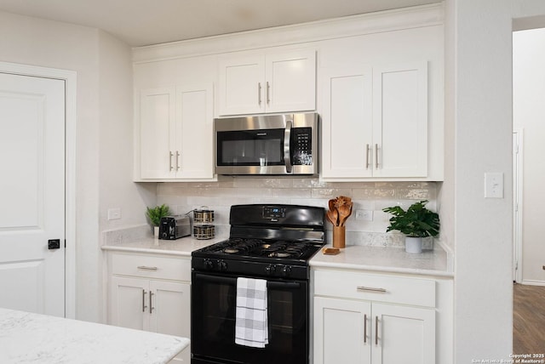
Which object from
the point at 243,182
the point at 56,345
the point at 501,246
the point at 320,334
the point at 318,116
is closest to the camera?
the point at 56,345

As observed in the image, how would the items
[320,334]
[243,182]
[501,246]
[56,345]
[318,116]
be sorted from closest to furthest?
[56,345] → [501,246] → [320,334] → [318,116] → [243,182]

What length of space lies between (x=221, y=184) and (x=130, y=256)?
93 centimetres

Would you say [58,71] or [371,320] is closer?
[371,320]

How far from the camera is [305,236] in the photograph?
8.78ft

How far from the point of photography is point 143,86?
2.91m

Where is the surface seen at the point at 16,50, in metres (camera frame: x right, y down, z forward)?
(-1.71, -0.88, 2.34)

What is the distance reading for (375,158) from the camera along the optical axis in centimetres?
232

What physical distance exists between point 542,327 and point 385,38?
3.04m

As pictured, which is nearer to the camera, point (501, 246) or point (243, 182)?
point (501, 246)

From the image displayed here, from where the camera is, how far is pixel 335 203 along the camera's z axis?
8.32 feet

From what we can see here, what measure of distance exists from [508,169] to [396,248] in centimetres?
96

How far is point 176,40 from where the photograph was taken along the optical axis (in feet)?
9.18

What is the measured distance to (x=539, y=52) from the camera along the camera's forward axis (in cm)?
464

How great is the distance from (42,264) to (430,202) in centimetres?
275

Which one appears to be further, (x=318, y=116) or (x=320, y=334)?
(x=318, y=116)

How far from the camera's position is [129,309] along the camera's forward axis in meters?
2.57

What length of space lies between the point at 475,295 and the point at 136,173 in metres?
2.52

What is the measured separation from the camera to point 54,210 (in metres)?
2.46

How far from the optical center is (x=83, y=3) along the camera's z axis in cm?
223

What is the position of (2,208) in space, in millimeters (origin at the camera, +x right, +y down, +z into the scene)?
(-1776, 177, 2316)

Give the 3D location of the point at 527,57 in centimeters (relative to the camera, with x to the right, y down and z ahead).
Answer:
(342, -167, 472)

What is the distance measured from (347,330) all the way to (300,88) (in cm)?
160
